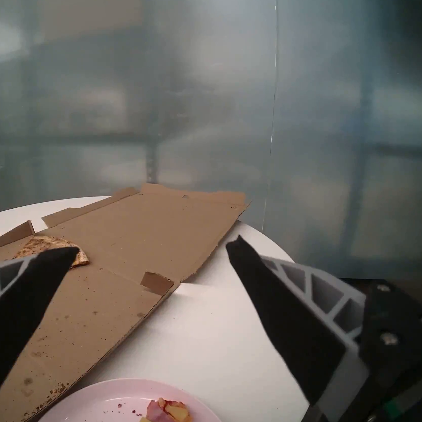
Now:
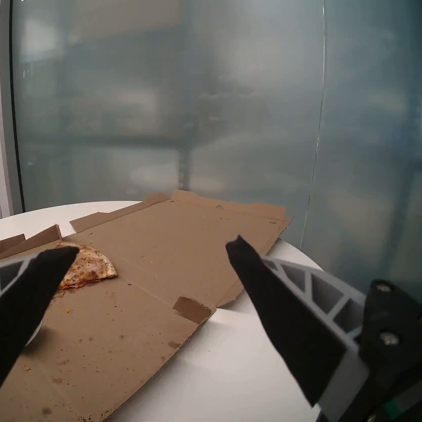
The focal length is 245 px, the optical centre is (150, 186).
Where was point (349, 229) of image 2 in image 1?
[307, 211]
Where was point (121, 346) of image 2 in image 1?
[94, 320]
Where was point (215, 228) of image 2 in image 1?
[181, 215]
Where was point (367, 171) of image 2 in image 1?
[320, 157]
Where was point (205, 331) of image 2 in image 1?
[170, 302]
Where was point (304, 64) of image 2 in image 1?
[259, 60]
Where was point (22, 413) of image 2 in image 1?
[5, 386]
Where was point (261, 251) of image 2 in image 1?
[222, 232]
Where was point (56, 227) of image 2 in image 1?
[29, 223]
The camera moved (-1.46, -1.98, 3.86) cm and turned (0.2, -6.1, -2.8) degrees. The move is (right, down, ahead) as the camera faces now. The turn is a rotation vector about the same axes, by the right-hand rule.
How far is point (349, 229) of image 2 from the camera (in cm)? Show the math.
Match in image 1: (307, 211)
Lens distortion: too large to triangulate
Estimated depth ≈ 71.0 cm
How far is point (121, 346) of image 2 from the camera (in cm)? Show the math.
Match in image 1: (94, 320)
Lens distortion: too large to triangulate
Estimated depth ≈ 30.4 cm
